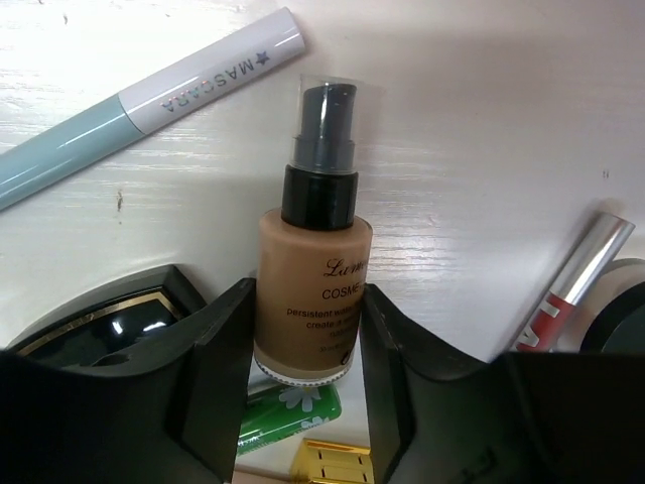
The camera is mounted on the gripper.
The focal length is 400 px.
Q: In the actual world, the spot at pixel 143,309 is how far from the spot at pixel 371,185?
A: roughly 8.9 centimeters
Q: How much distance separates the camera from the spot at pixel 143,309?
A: roughly 12.9 centimeters
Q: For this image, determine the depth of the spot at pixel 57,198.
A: roughly 12.8 centimeters
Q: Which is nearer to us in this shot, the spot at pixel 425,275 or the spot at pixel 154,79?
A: the spot at pixel 154,79
